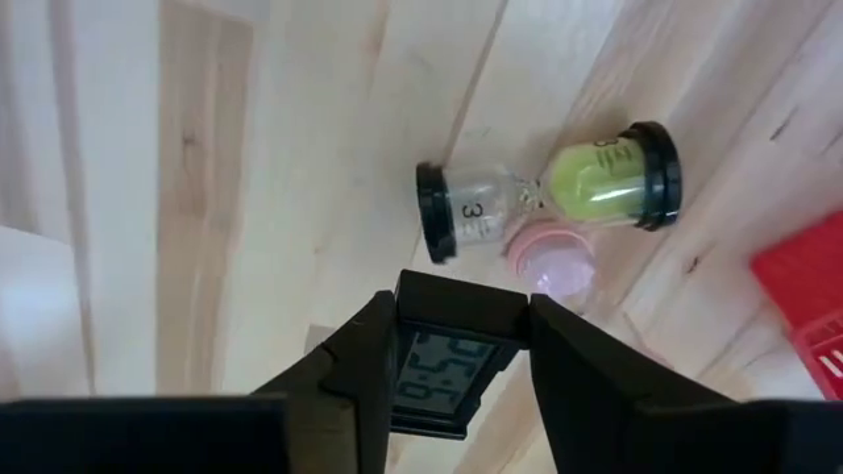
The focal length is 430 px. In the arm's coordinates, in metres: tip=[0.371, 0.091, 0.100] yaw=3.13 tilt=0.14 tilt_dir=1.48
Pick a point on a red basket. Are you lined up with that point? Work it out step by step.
Red basket: pixel (797, 269)
Going straight down, the gripper lands at: (463, 312)
Offset right in the image ≈ 0.167 m
Offset up in the image ≈ -0.040 m, after correcting for the viewing angle (in raw pixels, the point is above the landing spot)
Image right, in the arm's axes = (cos(yaw), sin(yaw)) = (cos(3.13), sin(3.13)) = (-1.000, 0.012)
Image up, in the arm's axes = (-sin(yaw), cos(yaw)) = (-0.012, -1.000)
Move = offset right × image right + offset up × image up = 0.167 × (-1.000, 0.012) + (-0.040) × (-0.012, -1.000) = (-0.167, 0.042) m
Target = tip + move = (0.371, 0.091) + (-0.167, 0.042) = (0.204, 0.133) m
Length of the move = √((-0.167)² + 0.042²) = 0.172 m
Lined up (within 0.02 m)? 0.172 ≥ 0.02, so no
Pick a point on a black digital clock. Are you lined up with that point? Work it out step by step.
Black digital clock: pixel (464, 328)
Going straight down, the gripper lands at: (463, 312)
Offset right in the image ≈ -0.001 m
Offset up in the image ≈ 0.003 m
Image right, in the arm's axes = (cos(yaw), sin(yaw)) = (cos(3.13), sin(3.13)) = (-1.000, 0.012)
Image up, in the arm's axes = (-sin(yaw), cos(yaw)) = (-0.012, -1.000)
Move = offset right × image right + offset up × image up = -0.001 × (-1.000, 0.012) + 0.003 × (-0.012, -1.000) = (0.001, -0.003) m
Target = tip + move = (0.371, 0.091) + (0.001, -0.003) = (0.372, 0.088) m
Length of the move = √(0.001² + (-0.003)²) = 0.003 m
Lined up (within 0.02 m)? 0.003 < 0.02, so yes
